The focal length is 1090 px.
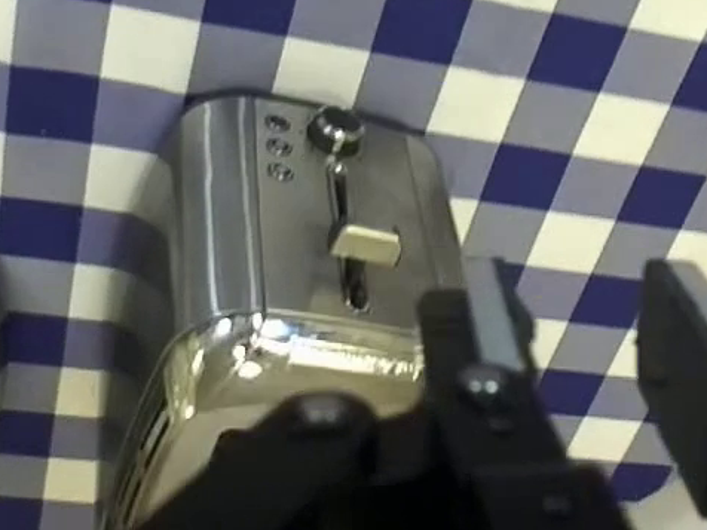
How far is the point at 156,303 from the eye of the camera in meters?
0.550

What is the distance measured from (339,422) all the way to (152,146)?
485mm

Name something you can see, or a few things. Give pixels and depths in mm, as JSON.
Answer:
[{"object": "round knob", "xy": [334, 131], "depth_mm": 516}]

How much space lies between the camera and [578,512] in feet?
0.321

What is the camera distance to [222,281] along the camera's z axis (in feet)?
1.497

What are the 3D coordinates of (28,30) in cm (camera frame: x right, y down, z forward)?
(-15.9, -11.6, 53.5)

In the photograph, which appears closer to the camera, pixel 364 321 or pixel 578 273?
pixel 364 321

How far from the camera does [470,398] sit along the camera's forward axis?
0.125 m

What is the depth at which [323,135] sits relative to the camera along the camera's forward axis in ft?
1.700

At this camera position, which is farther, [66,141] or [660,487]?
[660,487]

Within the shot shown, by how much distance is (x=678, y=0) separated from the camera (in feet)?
1.834

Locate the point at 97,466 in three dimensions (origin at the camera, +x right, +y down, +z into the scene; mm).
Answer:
(-170, 134, 735)

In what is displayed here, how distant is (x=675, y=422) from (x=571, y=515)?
0.075 meters

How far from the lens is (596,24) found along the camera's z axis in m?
0.563

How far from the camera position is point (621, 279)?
0.677 metres

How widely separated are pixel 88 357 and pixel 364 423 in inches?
22.84

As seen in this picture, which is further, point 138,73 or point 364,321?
point 138,73

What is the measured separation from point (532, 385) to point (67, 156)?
489 millimetres
